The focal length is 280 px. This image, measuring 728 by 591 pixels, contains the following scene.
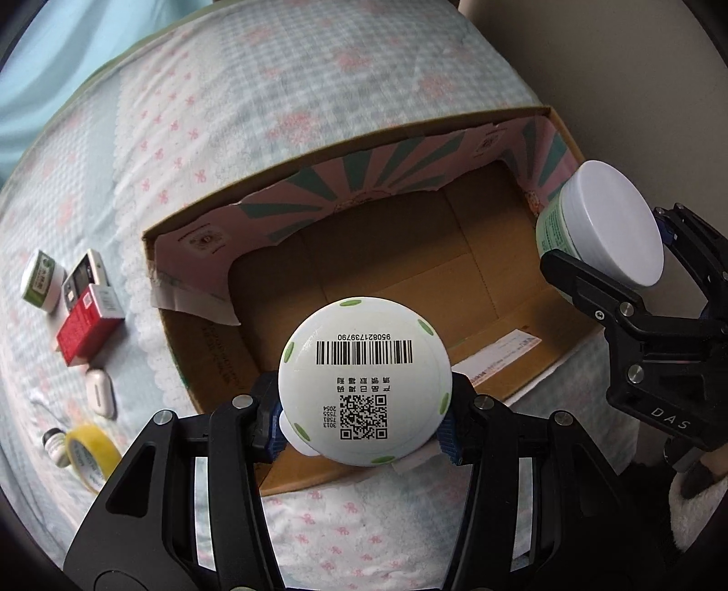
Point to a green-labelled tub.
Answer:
(42, 282)

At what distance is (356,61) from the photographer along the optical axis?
26.4 cm

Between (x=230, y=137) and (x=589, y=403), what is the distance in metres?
0.51

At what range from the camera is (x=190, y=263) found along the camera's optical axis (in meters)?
0.17

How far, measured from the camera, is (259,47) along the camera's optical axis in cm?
25.8

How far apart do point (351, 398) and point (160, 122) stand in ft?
1.22

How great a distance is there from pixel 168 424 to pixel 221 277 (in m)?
0.16

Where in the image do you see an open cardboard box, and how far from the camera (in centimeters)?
(191, 346), 14.1 centimeters

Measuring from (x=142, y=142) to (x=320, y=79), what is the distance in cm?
23.1

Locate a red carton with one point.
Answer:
[89,325]

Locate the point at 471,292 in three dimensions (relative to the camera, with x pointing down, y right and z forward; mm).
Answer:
(13, 96, 241)

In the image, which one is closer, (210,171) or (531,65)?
(210,171)

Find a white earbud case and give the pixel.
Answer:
(100, 393)

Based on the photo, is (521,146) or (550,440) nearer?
(550,440)

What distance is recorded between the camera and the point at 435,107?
0.868 ft

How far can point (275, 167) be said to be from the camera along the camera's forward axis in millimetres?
140

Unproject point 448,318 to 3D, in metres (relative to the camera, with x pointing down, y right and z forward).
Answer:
(0.035, 0.073, 0.237)

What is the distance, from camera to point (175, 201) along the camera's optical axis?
0.23m

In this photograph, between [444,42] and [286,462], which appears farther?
[444,42]

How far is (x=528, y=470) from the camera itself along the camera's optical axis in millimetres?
218

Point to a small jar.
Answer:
(55, 443)

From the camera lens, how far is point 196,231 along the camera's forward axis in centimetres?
15.2

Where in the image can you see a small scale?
(84, 277)
